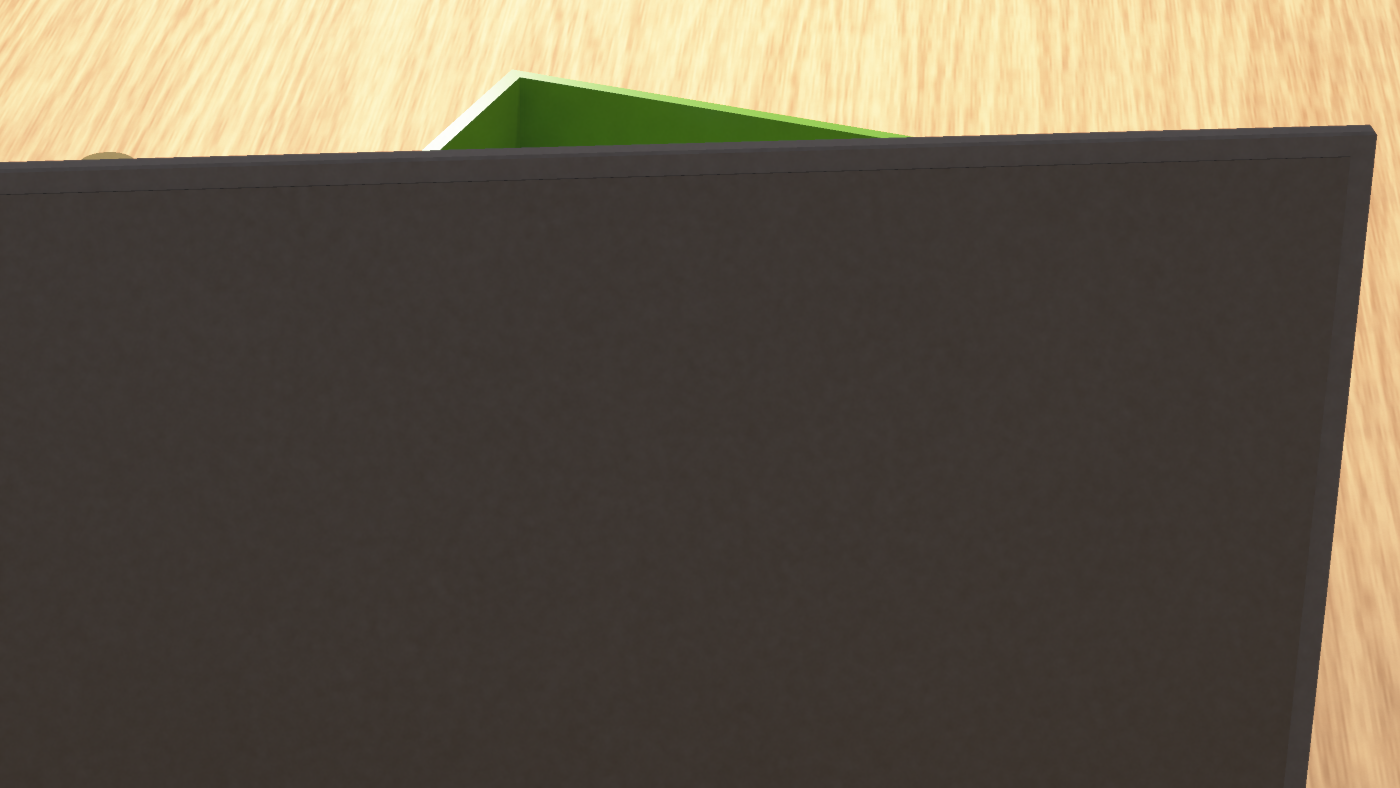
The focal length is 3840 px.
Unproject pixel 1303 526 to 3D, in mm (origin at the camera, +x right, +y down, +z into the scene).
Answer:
(225, 49, 1432)

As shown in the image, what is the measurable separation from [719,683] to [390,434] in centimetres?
16.4

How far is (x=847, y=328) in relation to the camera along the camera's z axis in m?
1.373

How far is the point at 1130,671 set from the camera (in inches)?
57.24

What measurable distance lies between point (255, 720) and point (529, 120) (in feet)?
3.511

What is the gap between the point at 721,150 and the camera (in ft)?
4.384

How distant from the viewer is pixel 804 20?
8.958ft

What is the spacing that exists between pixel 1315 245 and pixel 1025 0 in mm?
1414

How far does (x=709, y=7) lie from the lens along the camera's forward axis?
2.749 metres

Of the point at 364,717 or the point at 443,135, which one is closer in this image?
the point at 364,717

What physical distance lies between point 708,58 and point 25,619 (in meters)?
1.336

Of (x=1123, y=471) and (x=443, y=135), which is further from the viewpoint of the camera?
(x=443, y=135)

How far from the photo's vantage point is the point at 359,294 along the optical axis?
1345mm

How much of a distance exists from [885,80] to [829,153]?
4.281 ft

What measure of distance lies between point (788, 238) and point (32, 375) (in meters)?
0.269

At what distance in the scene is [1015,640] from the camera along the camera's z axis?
4.730 ft

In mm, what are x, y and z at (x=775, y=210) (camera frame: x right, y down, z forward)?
(26, -64, 1348)

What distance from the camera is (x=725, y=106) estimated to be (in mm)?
2402

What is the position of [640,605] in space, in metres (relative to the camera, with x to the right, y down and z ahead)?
(-0.022, 0.078, 1.417)

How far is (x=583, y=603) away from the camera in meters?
1.414
